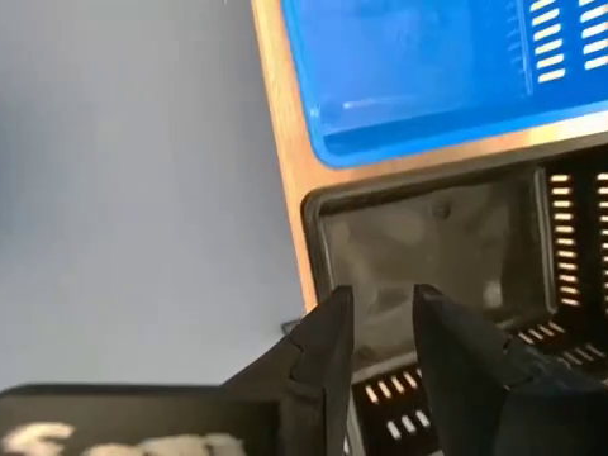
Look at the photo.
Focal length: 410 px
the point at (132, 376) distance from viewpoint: 315 mm
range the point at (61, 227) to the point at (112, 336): 85 mm
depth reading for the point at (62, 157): 291 mm
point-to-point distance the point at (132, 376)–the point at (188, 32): 254 mm
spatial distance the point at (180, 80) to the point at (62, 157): 95 mm
